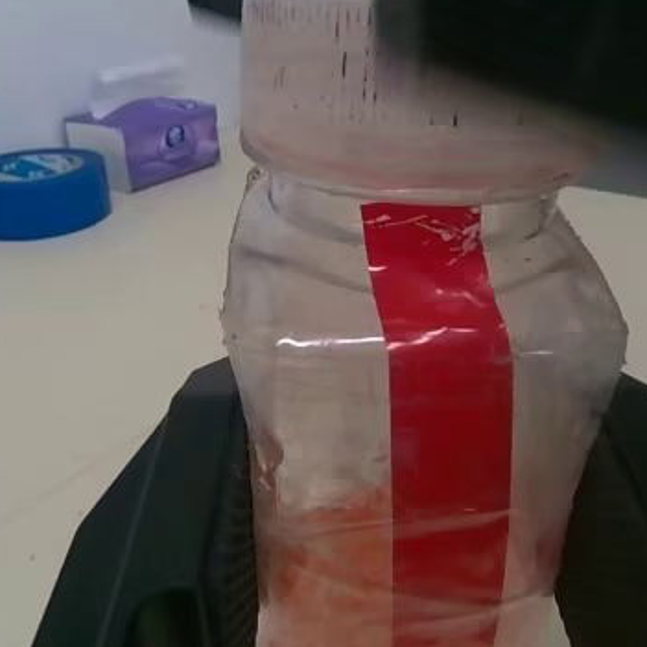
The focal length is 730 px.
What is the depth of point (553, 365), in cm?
6.3
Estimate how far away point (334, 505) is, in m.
0.068
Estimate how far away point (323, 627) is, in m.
0.075
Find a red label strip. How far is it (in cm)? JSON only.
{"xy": [445, 329], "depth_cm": 6.2}
